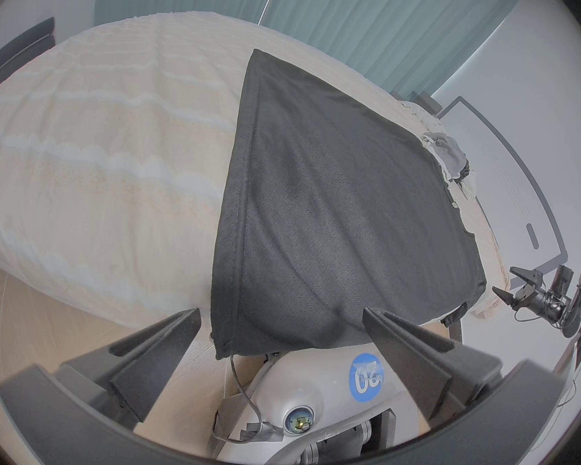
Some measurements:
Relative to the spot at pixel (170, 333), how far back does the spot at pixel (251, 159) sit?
7.1 centimetres.
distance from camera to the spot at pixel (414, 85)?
130.3 centimetres.
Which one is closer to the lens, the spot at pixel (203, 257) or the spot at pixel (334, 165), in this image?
The spot at pixel (203, 257).
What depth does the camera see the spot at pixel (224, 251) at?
9.9 centimetres.
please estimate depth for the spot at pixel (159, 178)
9.1 centimetres.
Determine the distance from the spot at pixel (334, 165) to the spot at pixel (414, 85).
226.1 centimetres.
